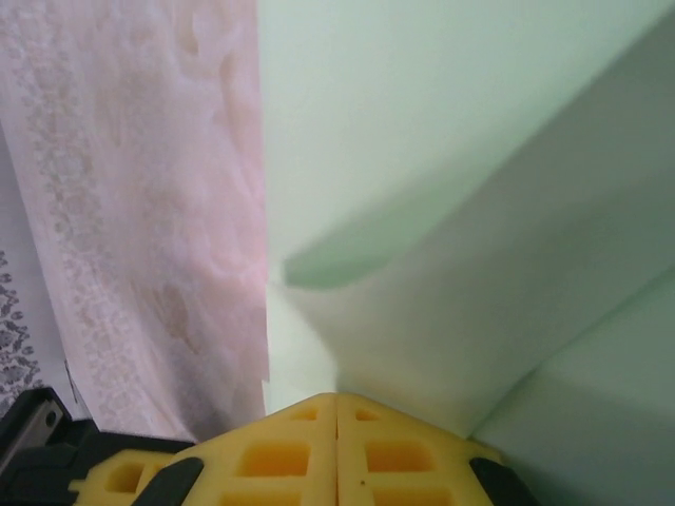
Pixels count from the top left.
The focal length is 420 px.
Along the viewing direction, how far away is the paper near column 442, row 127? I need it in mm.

59 mm.

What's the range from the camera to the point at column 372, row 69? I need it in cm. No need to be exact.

7 cm.

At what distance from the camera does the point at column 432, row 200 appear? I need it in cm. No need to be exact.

6 cm.

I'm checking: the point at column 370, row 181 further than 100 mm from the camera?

No.

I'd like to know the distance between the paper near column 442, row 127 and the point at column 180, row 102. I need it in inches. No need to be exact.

3 in.

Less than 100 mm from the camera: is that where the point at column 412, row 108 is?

Yes.

